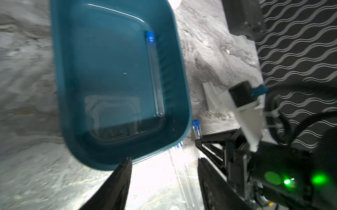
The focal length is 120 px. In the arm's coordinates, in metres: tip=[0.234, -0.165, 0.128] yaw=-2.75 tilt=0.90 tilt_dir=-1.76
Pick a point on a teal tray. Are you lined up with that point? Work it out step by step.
Teal tray: pixel (182, 72)
Spot straight below the gripper: (139, 154)
Offset right in the image ~ 0.069 m
Offset up in the image ~ 0.118 m
Image right, in the arm's axes = (cos(yaw), sin(yaw)) = (cos(-2.75), sin(-2.75)) = (-0.924, -0.382)
Image up, in the arm's axes = (-sin(yaw), cos(yaw)) = (0.382, -0.924)
Move = offset right * image right + offset up * image up = 0.069 * (-0.924, -0.382) + 0.118 * (0.382, -0.924) = (-0.019, -0.135) m
Target = tip + move = (0.234, -0.165) + (-0.019, -0.135) = (0.215, -0.300) m
Length of the move = sqrt((-0.019)**2 + (-0.135)**2) = 0.136 m
Lined up (within 0.02 m)? 0.136 >= 0.02, so no
